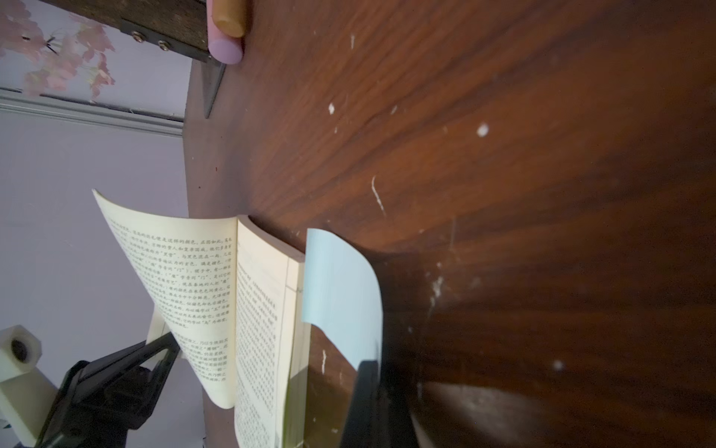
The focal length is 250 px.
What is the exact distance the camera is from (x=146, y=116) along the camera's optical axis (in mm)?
646

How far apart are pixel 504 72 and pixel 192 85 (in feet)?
2.185

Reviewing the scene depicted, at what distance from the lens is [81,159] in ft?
1.871

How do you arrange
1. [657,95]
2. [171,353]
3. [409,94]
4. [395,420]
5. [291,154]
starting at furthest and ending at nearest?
[171,353], [291,154], [409,94], [395,420], [657,95]

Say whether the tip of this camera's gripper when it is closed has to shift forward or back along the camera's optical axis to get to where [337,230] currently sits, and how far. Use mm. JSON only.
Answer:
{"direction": "forward", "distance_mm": 29}

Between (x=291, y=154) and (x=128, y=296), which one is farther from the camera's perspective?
(x=128, y=296)

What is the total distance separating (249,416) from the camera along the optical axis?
0.205m

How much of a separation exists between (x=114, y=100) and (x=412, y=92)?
82.8 cm

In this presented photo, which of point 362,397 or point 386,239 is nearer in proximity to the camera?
point 362,397

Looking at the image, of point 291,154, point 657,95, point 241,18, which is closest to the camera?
point 657,95

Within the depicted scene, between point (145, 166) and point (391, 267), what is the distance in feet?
2.636

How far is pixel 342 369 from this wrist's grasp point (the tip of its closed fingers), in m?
0.035

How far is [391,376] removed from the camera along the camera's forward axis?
9.8cm

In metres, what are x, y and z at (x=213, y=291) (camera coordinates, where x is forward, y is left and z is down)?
(0.226, 0.136, 0.056)

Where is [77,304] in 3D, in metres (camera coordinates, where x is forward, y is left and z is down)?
(0.521, 0.597, 0.154)

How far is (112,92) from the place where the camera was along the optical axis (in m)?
0.566

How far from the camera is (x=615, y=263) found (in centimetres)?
5.0

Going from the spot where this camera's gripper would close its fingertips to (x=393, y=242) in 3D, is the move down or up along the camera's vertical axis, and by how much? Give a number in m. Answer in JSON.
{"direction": "up", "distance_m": 0.045}

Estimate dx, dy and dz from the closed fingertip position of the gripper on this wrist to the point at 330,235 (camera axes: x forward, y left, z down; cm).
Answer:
(3.1, 2.1, -4.6)

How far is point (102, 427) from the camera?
0.244 m

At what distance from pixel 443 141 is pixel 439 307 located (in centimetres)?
4.9

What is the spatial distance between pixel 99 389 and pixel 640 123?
40.3cm

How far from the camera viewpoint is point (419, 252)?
0.086 meters

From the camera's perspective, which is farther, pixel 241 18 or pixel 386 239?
pixel 241 18

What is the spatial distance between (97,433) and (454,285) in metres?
0.365

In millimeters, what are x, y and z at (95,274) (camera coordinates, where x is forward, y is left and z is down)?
(546, 586, 100)

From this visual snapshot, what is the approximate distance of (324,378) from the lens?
0.451ft
